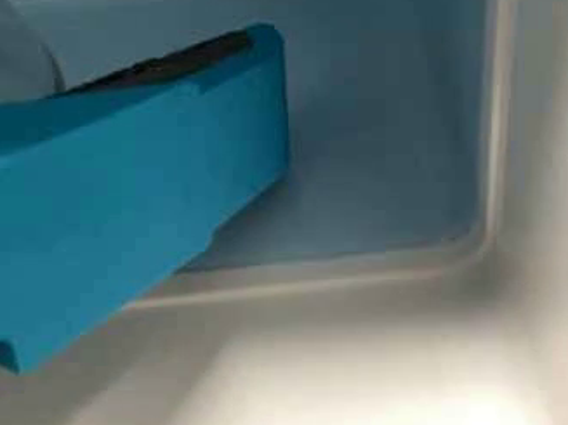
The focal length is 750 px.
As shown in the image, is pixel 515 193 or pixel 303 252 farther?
pixel 303 252

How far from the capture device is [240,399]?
143 mm

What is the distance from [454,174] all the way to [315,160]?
0.109ft

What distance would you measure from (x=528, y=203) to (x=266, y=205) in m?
0.063

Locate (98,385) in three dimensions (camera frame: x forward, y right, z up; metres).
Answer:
(0.150, -0.036, -0.034)

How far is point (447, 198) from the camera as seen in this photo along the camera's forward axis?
0.162 metres

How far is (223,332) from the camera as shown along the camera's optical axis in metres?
0.154

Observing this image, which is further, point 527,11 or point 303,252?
point 303,252

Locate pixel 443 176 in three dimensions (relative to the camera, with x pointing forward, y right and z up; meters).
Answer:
(0.166, 0.035, 0.008)

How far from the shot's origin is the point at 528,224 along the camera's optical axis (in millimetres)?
127

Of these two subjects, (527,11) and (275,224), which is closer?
(527,11)

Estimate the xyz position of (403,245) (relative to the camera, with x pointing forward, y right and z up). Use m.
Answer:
(0.159, 0.025, -0.007)

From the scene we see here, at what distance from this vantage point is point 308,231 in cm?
16.4

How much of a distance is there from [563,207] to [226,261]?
78 millimetres

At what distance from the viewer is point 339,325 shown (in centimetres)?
15.1

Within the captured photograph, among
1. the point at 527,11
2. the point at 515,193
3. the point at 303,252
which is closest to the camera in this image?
the point at 527,11

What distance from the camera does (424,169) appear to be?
169 millimetres

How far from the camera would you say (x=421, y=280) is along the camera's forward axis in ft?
0.508

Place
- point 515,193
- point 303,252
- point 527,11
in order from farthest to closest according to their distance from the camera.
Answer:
point 303,252 > point 515,193 > point 527,11

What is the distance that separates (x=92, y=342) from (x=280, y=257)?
0.042 m

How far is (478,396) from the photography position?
0.136 metres

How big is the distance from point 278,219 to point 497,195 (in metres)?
0.047

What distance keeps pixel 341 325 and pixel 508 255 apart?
35mm
